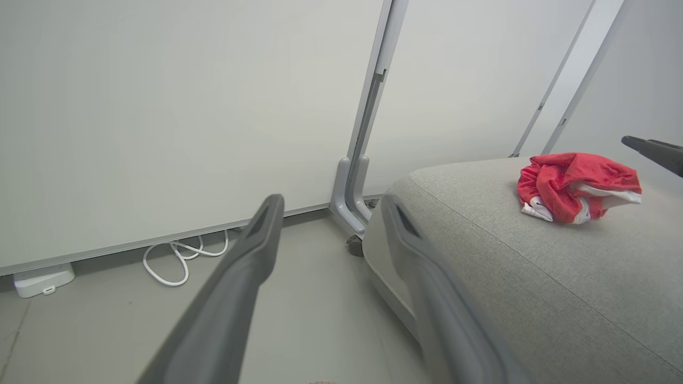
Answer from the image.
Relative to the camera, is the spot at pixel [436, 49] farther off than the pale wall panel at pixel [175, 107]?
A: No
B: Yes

B

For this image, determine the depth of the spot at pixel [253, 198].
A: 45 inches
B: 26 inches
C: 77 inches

B

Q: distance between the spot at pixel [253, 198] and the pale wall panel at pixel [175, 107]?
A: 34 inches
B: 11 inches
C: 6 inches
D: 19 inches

B

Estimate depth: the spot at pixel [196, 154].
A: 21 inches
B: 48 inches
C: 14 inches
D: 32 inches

A

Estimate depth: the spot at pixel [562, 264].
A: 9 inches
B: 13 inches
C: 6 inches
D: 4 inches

B

